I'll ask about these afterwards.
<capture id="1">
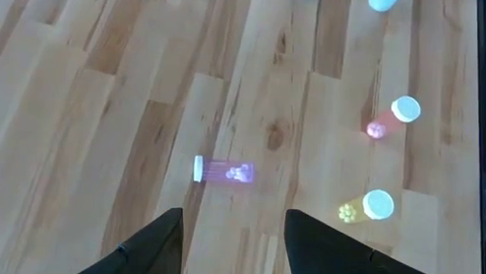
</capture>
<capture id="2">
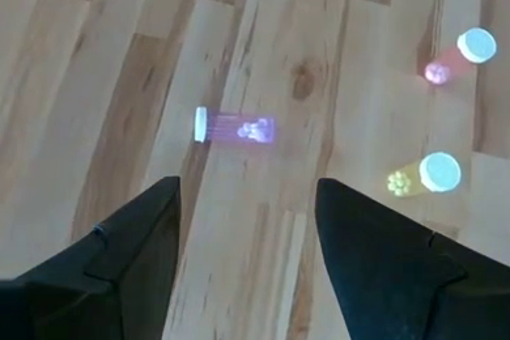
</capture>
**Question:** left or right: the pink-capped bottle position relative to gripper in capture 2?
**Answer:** right

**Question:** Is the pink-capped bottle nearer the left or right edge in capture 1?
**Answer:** right

